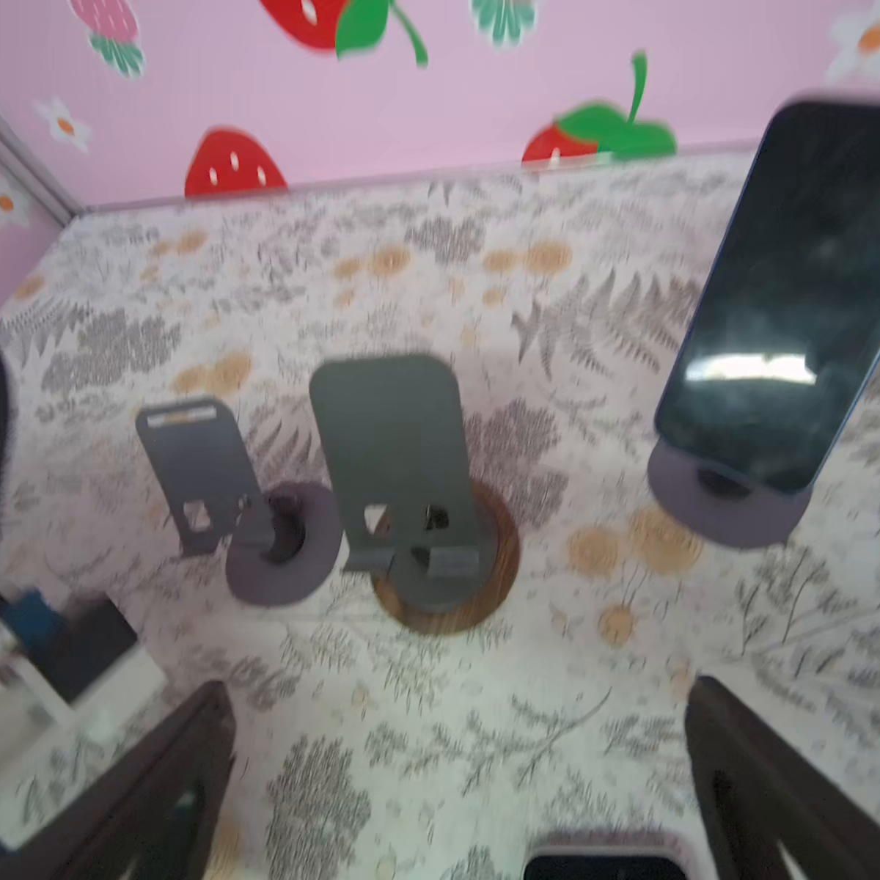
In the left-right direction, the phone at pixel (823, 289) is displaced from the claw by 5.9 inches to the right.
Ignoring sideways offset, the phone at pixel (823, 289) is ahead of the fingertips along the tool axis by 5.5 inches.
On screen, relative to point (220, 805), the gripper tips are higher.
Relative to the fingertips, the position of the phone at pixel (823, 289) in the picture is higher.
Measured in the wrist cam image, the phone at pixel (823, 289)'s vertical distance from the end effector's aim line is 1.7 inches up.
